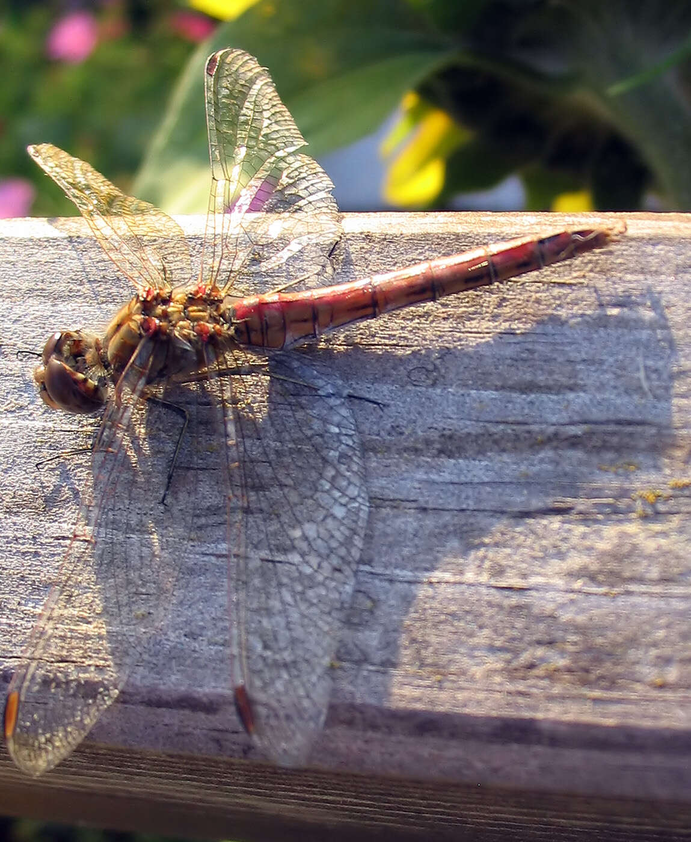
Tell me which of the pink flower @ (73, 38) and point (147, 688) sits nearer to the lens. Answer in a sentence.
Point (147, 688) sits closer.
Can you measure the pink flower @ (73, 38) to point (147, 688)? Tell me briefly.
Approximately 0.602 metres.
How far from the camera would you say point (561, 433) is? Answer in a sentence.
The depth is 0.311 metres.
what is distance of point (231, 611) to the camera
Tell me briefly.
About 0.300 metres.
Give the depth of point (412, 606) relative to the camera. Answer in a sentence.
The depth is 0.294 metres.
